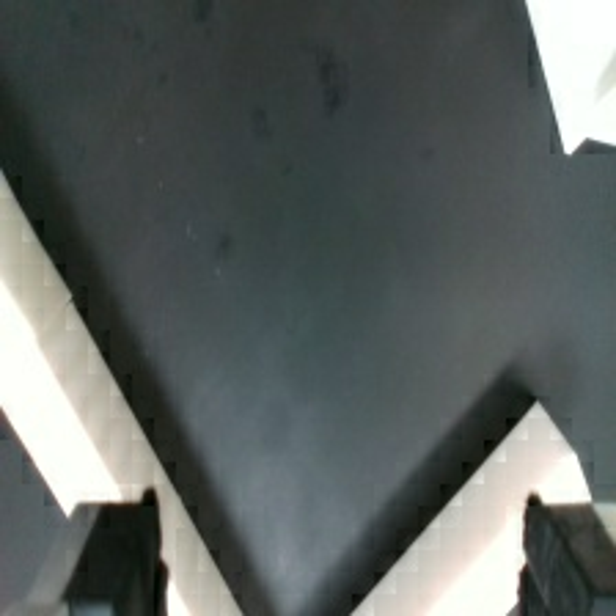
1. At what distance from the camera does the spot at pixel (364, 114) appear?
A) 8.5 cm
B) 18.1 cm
B) 18.1 cm
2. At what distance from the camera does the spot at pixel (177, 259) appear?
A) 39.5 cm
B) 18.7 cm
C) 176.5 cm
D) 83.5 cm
B) 18.7 cm
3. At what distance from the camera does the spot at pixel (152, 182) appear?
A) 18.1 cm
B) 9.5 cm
A) 18.1 cm
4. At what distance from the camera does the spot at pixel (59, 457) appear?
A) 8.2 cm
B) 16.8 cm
B) 16.8 cm
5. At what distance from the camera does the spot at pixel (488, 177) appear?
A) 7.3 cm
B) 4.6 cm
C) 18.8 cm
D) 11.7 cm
C) 18.8 cm
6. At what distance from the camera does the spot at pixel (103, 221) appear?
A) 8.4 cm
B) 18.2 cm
B) 18.2 cm
